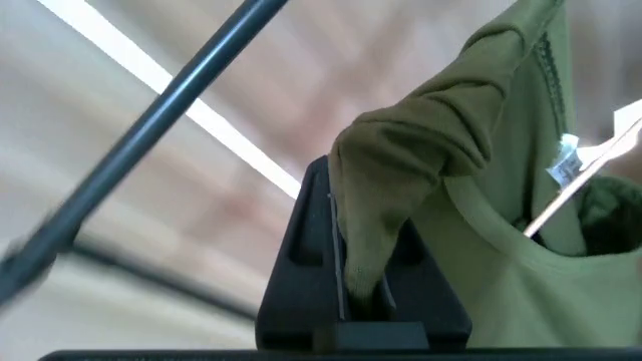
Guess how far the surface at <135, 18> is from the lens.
The depth is 0.432 m.
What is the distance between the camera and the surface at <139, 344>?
That's 0.756 m.
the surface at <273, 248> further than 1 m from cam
No
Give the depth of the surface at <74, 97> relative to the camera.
Looks like 0.454 m.
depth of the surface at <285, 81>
Maybe 0.562 m.
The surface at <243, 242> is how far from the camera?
Estimated at 0.706 m.
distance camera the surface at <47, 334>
Maybe 0.642 m.
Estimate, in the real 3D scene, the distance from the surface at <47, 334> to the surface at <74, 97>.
The distance is about 0.503 m.
